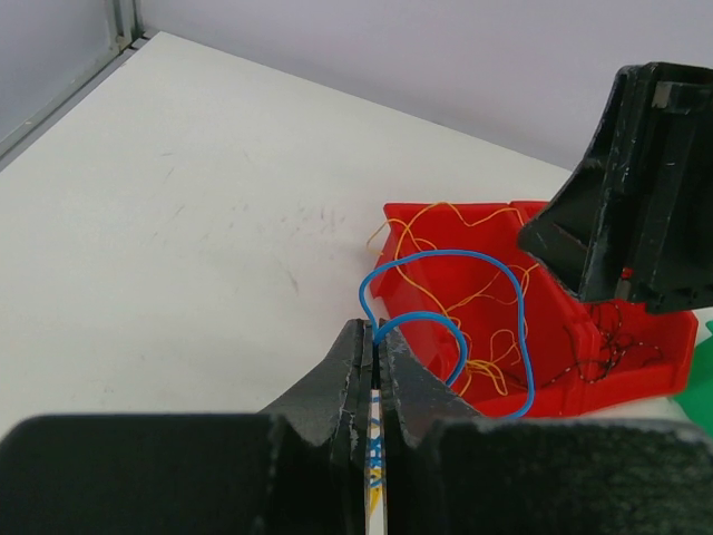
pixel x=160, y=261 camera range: 396mm
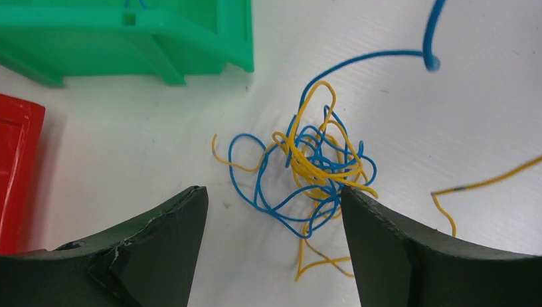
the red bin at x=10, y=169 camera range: 171mm
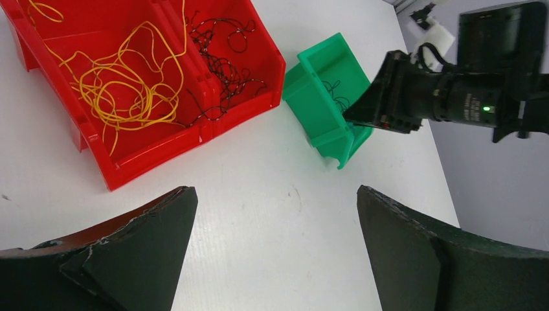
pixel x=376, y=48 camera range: 662mm
